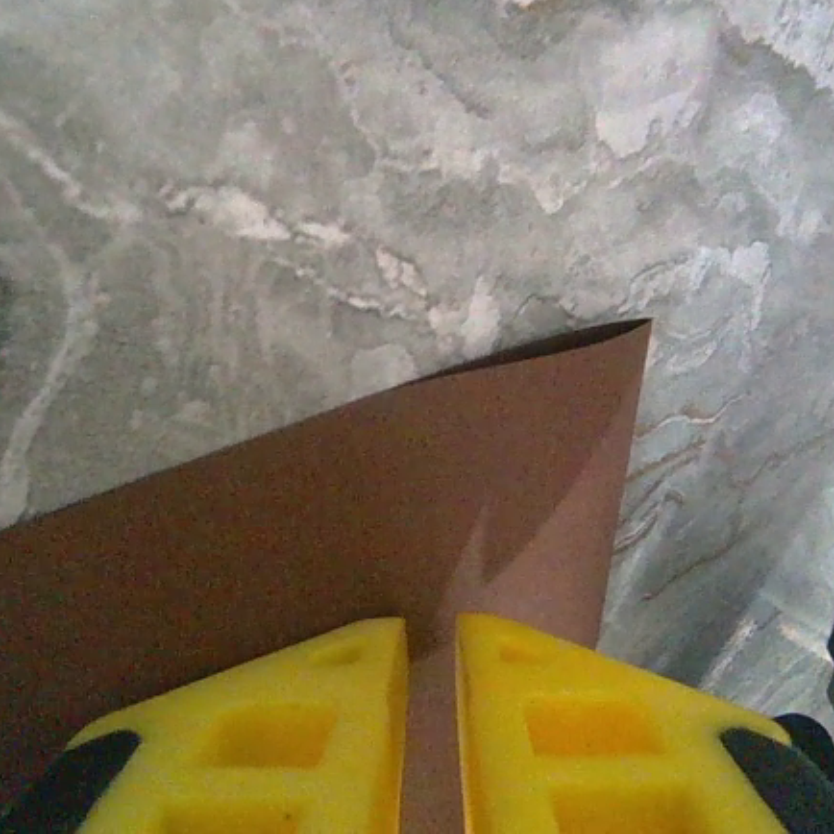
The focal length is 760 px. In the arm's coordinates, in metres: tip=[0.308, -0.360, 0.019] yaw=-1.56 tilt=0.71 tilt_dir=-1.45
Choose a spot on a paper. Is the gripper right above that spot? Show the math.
Paper: pixel (271, 565)
Going straight down, the gripper lands at: (420, 653)
Error right in the picture ≈ -0.020 m
Error up in the picture ≈ 0.022 m
Picture right, in the arm's axes = (cos(yaw), sin(yaw)) = (cos(-1.56), sin(-1.56)) = (0.011, -1.000)
Picture up, in the arm's axes = (-sin(yaw), cos(yaw)) = (1.000, 0.011)
Move = error right * picture right + error up * picture up = -0.020 * (0.011, -1.000) + 0.022 * (1.000, 0.011) = (0.022, 0.020) m
New position = tip + move = (0.308, -0.360) + (0.022, 0.020) = (0.330, -0.340) m
Length of the move = sqrt(0.022^2 + 0.020^2) = 0.030 m
Lined up (within 0.02 m)? 0.030 >= 0.02, so no
